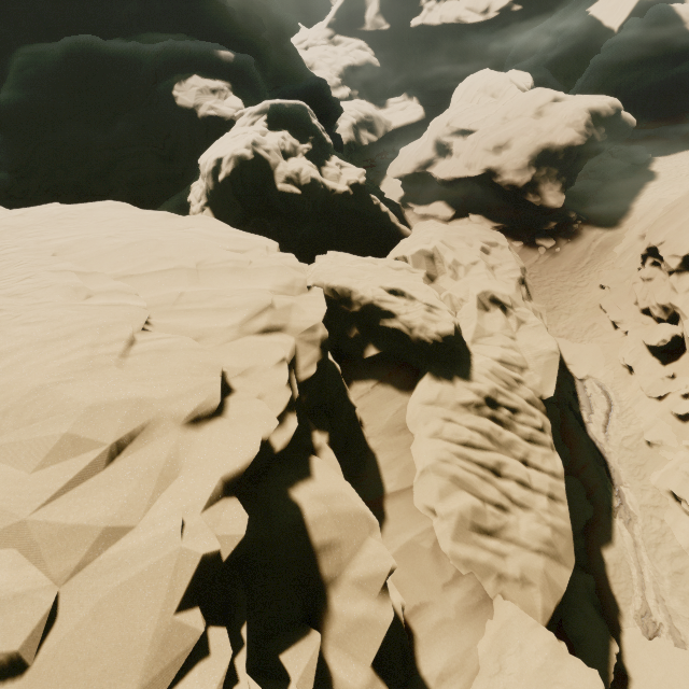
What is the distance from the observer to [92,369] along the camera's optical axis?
229 inches

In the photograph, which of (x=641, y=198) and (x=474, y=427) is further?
(x=641, y=198)

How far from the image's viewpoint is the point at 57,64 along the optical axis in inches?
810

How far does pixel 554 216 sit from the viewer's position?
961 inches

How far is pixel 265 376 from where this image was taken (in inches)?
299

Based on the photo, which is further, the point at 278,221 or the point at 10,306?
the point at 278,221

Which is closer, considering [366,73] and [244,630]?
[244,630]

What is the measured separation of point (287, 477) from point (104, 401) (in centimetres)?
346

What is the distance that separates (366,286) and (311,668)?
9.97 metres

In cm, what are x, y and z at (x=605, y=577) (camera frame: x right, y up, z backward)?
(866, -773, -1142)

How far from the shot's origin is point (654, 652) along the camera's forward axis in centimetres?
1016

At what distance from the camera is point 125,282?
8.80 meters

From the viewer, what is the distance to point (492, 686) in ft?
22.6

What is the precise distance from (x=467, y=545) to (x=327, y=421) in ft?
16.2

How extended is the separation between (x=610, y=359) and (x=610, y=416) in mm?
3418

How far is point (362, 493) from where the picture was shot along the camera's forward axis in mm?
9438

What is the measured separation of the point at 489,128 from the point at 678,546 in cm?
2831

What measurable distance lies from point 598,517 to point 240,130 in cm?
2226

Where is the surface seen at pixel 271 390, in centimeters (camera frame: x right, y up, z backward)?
(-157, -99, -743)

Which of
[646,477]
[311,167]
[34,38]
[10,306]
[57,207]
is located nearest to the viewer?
[10,306]

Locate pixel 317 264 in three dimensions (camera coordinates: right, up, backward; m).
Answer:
(-1.07, 3.11, -13.38)

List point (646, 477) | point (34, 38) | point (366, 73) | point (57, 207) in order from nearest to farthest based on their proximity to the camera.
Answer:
point (57, 207)
point (646, 477)
point (34, 38)
point (366, 73)

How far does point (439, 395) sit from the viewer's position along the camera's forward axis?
446 inches
